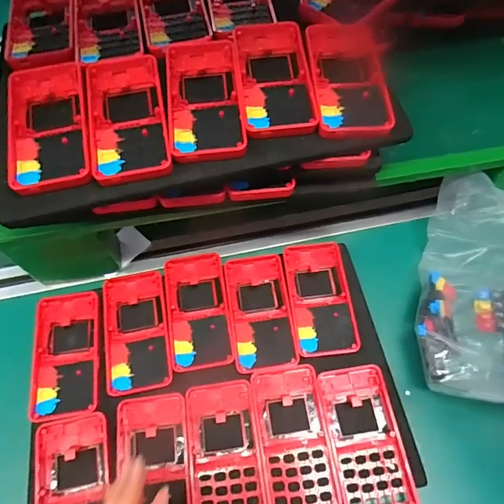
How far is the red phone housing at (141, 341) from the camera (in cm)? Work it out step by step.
Edge pixels: (129, 275), (141, 392)
Physical size ≈ 11.9 cm
Size in the image = √((141 - 129)² + (392 - 275)²) = 118 px
Focal length ≈ 410 px
Distance = focal length × physical size / size in the image = 410 × 11.9 / 118 = 41.3 cm
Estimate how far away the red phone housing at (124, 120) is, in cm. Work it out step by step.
Edge pixels: (116, 58), (134, 180)
Physical size ≈ 10.5 cm
Size in the image = √((134 - 116)² + (180 - 58)²) = 123 px
Distance = focal length × physical size / size in the image = 410 × 10.5 / 123 = 35.0 cm
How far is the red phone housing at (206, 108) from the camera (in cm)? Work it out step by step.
Edge pixels: (198, 41), (210, 160)
Physical size ≈ 10.3 cm
Size in the image = √((210 - 198)² + (160 - 41)²) = 120 px
Distance = focal length × physical size / size in the image = 410 × 10.3 / 120 = 35.2 cm
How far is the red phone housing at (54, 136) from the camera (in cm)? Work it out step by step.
Edge pixels: (40, 66), (49, 191)
Physical size ≈ 10.3 cm
Size in the image = √((49 - 40)² + (191 - 66)²) = 125 px
Distance = focal length × physical size / size in the image = 410 × 10.3 / 125 = 33.8 cm
